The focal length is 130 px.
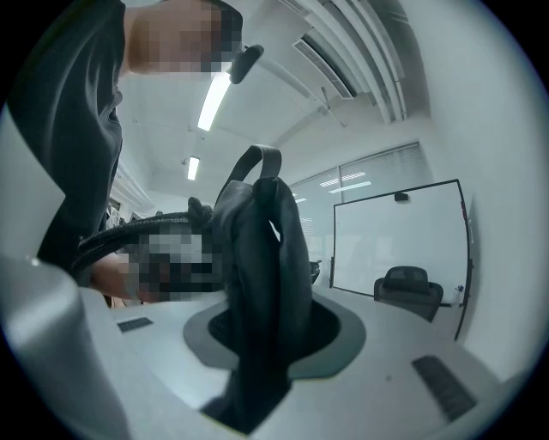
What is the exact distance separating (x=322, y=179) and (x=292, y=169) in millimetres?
818

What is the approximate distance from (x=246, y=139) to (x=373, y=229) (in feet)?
9.61

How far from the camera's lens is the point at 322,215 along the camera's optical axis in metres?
1.85

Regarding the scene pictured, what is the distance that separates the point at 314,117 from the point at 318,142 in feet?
1.70

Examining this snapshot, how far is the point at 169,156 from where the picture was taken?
2668 millimetres

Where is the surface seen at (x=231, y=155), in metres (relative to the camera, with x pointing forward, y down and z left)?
(3.169, -1.713, 1.203)

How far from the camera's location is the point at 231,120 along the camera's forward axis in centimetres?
205.6

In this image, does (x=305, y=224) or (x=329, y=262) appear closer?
(x=329, y=262)

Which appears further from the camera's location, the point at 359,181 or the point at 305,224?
the point at 305,224

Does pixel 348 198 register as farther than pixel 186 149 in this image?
No

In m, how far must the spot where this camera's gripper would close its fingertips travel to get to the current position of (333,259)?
1.41

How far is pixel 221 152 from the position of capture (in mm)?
3002

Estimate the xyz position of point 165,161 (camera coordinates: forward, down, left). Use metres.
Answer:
(2.785, -1.637, 3.072)

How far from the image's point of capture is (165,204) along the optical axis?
132.81 inches

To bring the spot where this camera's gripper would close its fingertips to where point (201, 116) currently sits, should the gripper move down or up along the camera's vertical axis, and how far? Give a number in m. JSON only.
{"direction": "up", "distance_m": 1.472}

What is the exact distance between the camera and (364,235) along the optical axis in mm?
1071

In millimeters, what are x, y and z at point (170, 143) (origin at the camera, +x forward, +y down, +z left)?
(2262, -1770, 2468)

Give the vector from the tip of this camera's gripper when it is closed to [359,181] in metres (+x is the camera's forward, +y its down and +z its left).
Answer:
(1.366, -0.546, -1.095)

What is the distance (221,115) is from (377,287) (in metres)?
3.25

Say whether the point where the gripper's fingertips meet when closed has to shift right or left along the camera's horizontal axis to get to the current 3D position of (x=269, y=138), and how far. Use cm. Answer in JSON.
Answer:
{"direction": "left", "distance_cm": 13.0}

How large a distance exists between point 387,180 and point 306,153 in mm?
1503

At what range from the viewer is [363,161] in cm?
143.7

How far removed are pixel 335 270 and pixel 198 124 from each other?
2646 millimetres

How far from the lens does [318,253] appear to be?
5.945 feet

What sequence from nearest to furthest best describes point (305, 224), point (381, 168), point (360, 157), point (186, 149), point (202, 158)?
point (381, 168)
point (360, 157)
point (305, 224)
point (186, 149)
point (202, 158)

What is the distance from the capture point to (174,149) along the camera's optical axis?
2.48 metres

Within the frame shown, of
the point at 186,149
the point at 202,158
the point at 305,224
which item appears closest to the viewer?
the point at 305,224
